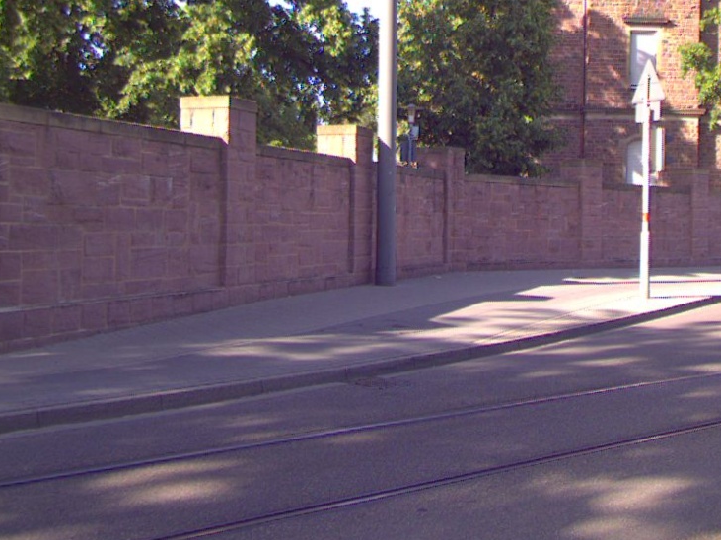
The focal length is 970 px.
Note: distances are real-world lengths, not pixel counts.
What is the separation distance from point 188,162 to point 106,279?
2044mm

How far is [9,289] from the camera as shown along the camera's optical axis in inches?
378

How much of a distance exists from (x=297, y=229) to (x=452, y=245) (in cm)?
693

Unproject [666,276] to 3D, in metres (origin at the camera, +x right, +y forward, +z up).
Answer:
(6.35, 19.98, -0.13)

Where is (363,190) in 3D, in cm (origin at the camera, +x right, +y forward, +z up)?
(6, 1701, 135)

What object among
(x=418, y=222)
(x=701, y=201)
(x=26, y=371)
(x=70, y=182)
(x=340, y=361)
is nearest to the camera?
(x=26, y=371)

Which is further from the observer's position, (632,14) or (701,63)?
(632,14)

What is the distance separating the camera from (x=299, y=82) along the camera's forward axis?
3859 cm

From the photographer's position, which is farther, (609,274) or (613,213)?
(613,213)

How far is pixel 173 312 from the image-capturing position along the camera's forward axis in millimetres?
11693

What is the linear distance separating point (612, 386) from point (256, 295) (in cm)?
622

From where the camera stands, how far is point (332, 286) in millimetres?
15156

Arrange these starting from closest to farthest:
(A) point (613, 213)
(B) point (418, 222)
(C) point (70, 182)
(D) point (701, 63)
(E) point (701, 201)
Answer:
(C) point (70, 182), (B) point (418, 222), (A) point (613, 213), (E) point (701, 201), (D) point (701, 63)

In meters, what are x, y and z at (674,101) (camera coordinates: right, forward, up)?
(14.01, 42.52, 7.20)

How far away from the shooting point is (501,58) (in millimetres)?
25774

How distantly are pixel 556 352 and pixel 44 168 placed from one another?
18.7 ft

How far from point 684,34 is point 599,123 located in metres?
5.52

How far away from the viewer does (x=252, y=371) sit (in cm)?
860

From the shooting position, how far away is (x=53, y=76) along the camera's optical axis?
1413 inches

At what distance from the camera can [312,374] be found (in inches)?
352

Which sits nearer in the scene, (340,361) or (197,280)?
(340,361)

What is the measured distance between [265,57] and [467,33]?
910 cm

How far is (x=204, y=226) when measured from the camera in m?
12.7
